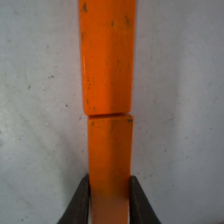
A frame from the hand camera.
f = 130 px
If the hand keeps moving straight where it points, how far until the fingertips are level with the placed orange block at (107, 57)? Looks like 0.010 m.
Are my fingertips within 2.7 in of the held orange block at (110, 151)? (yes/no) yes
